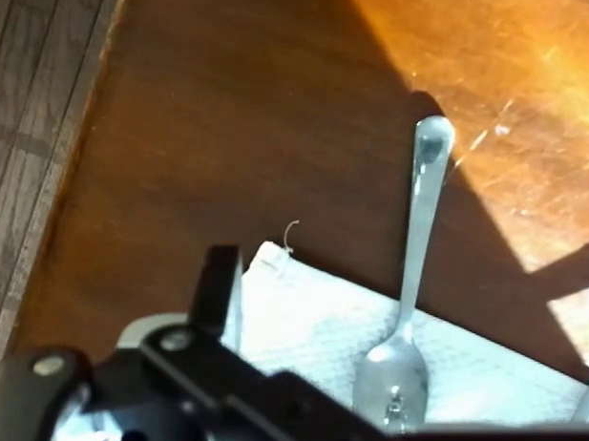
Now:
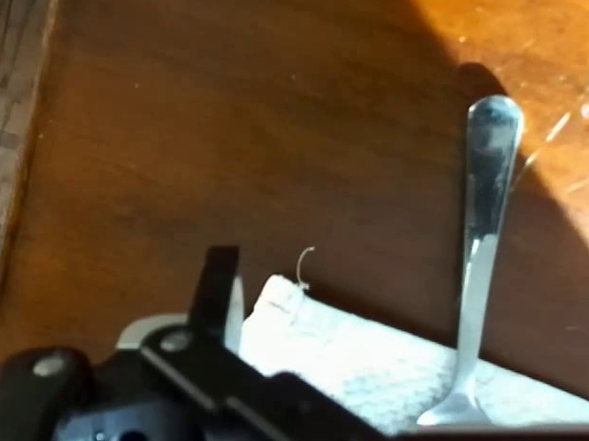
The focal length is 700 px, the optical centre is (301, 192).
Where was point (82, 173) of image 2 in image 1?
[123, 158]
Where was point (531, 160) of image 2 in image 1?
[458, 163]
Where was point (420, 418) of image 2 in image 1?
[369, 353]
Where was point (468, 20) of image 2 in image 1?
[419, 61]
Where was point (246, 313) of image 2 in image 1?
[245, 271]
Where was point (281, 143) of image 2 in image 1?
[278, 142]
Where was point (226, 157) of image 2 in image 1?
[236, 150]
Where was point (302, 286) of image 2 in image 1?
[287, 250]
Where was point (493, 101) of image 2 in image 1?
[434, 119]
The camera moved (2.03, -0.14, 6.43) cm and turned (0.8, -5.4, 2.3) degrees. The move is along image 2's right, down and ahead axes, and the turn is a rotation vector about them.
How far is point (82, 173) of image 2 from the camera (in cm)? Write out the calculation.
Match in image 1: (123, 158)
Lens distortion: small
Without the rotation = (123, 158) rotated by (-0.8, 5.4, -2.3) degrees = (191, 174)
Parallax in x = 191 - 82 = 109 px
Pixels from centre = 191 - 301 = -110 px
Depth = (focal length · move right - pixels from centre · move ahead) / parallax = (700 · 2.03 - (-110) · 6.43) / 109 = (1421 - (-707.3)) / 109 = 2128.3 / 109 = 19.5 cm
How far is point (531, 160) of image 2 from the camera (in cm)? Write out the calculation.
Match in image 1: (458, 163)
Lens distortion: small
Without the rotation = (458, 163) rotated by (-0.8, 5.4, -2.3) degrees = (528, 164)
Parallax in y = 164 - 160 = 4 px, too small to triangulate
Depth by eye ≈ 18.3 cm
